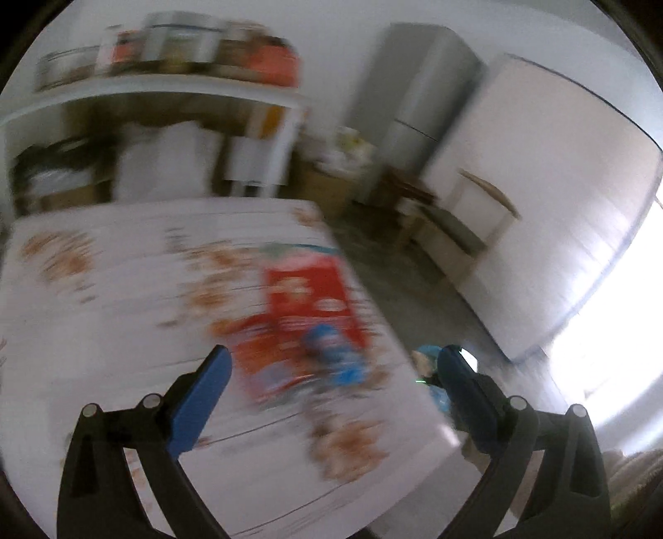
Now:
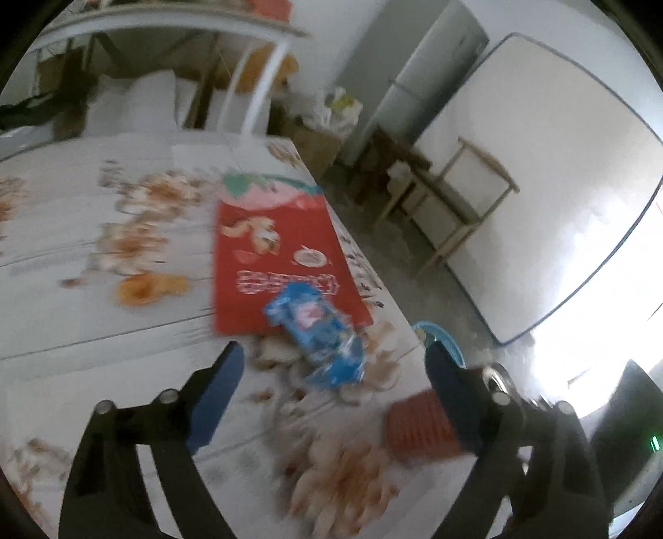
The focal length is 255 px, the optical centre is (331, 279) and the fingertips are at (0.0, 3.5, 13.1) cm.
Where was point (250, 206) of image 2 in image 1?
[286, 269]
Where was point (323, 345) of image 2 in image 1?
[338, 361]
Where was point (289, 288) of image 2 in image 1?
[316, 326]
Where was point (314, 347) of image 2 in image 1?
[333, 362]
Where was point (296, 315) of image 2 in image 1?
[321, 343]
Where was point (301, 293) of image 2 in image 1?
[324, 329]
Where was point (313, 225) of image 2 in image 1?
[332, 281]
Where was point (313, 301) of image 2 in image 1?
[332, 334]
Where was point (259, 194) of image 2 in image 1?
[292, 259]
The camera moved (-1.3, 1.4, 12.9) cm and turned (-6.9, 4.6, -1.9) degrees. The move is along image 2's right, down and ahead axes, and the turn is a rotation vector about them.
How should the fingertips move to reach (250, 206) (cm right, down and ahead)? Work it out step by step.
Match in image 1: (286, 269)
Lens distortion: too large to triangulate
Depth by eye: about 26.9 cm
Right of the camera: about -9.1 cm
Down from the camera: about -8.1 cm
Offset = (right, down, depth) - fingertips = (-9.1, -8.1, 26.9) - (0.0, 3.5, 13.1) = (-9.1, -11.6, 13.8) cm
Between the fingers? no
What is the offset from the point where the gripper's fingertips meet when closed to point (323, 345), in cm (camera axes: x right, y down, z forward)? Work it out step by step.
Match in image 1: (338, 361)
Lens distortion: too large to triangulate
Depth by eye: about 17.0 cm
Right of the camera = (x - centre x) * depth / focal length = (323 - 331) * 17.0 / 255 = -0.5 cm
Down from the camera = (y - centre y) * depth / focal length = (345 - 279) * 17.0 / 255 = 4.4 cm
Offset = (right, down, depth) - fingertips = (-0.5, 4.4, 17.0) - (0.0, 3.5, 13.1) = (-0.5, 0.9, 3.9) cm
Between the fingers? no
